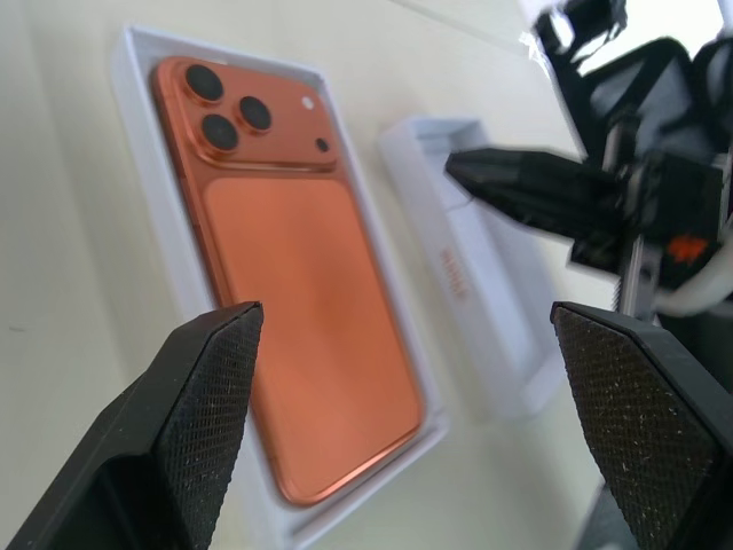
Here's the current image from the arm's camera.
Find a shallow white box. Give the pixel, then the depth in cm. Don't guess: give "none" if it isn't shown.
=> [143, 103], 15.0 cm
depth from camera for the surface at [420, 155]
Use cm.
=> roughly 26.8 cm
